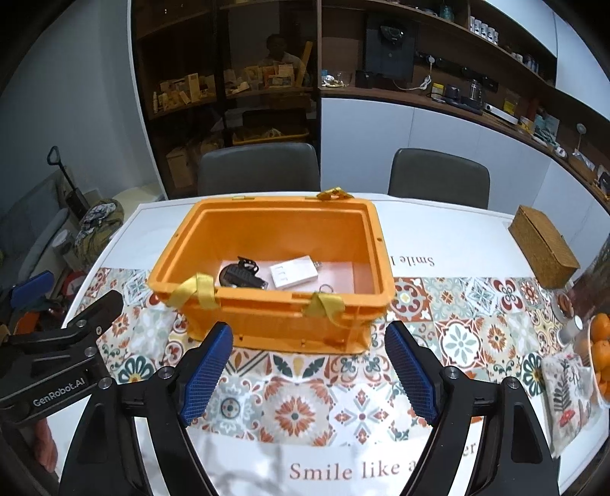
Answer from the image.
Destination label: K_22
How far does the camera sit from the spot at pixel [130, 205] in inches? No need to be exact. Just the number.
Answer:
45
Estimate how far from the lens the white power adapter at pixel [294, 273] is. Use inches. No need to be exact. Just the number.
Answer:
16
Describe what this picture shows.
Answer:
An orange bin holding a black item and a small white box sits on a white table with a tile-patterned covering, with two black gripper fingers in front and chairs and cabinets behind.
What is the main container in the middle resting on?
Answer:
A white table with a patterned covering
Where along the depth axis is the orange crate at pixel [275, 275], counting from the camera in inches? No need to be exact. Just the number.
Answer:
16
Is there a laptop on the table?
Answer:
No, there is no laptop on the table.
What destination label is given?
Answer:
The destination label is K_22.
